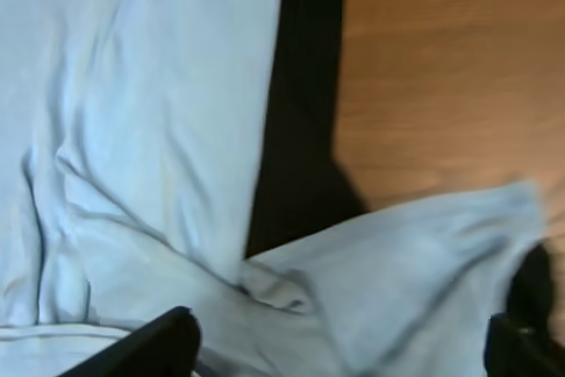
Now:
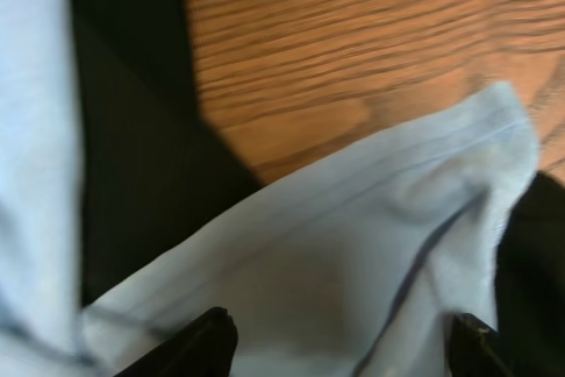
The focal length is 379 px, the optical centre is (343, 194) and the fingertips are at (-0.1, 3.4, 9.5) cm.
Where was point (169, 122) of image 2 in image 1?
[320, 159]
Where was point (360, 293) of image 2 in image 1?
[420, 286]
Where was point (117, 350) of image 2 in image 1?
[263, 288]
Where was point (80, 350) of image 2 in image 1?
[239, 283]
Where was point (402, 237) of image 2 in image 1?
[447, 261]
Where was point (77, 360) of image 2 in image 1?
[238, 288]
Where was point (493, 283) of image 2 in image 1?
[506, 299]
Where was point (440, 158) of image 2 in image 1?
[479, 218]
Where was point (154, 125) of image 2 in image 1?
[311, 158]
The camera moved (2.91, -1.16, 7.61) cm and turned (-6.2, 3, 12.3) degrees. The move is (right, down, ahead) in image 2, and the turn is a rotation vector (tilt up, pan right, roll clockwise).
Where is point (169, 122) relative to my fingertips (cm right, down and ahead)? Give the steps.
Same point in image 1: (320, 159)
Lens distortion: small
Without the rotation = (320, 159) rotated by (6.2, -3, -12.3) degrees = (288, 125)
Disparity in x = 288 - 169 = 119 px
Pixels from centre = 288 - 343 = -55 px
Depth = (focal length * move right - pixels from centre * move ahead) / disparity = (379 * 2.91 - (-55) * 7.61) / 119 = (1102.89 - (-418.55)) / 119 = 1521.44 / 119 = 12.8 cm
Right of the camera = (x - centre x) * depth / focal length = (169 - 343) * 12.8 / 379 = -5.9 cm
Down from the camera = (y - centre y) * depth / focal length = (122 - 194) * 12.8 / 379 = -2.4 cm
From the fingertips = (right, down, depth) - fingertips = (-5.9, -2.4, 12.8) - (-0.1, 3.4, 9.5) = (-5.8, -5.8, 3.3) cm
Between the fingers? no
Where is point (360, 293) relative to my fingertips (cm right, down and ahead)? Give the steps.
Same point in image 1: (420, 286)
Lens distortion: small
Without the rotation = (420, 286) rotated by (6.2, -3, -12.3) degrees = (411, 227)
Disparity in y = 227 - 293 = -66 px
Pixels from centre = 227 - 194 = 33 px
Depth = (focal length * move down - pixels from centre * move ahead) / disparity = (379 * (-1.16) - 33 * 7.61) / (-66) = (-439.64 - 251.13) / (-66) = -690.77 / (-66) = 10.5 cm
Right of the camera = (x - centre x) * depth / focal length = (360 - 343) * 10.5 / 379 = 0.5 cm
Down from the camera = (y - centre y) * depth / focal length = (293 - 194) * 10.5 / 379 = 2.7 cm
From the fingertips = (right, down, depth) - fingertips = (0.5, 2.7, 10.5) - (-0.1, 3.4, 9.5) = (0.6, -0.7, 1.0) cm
Between the fingers? maybe
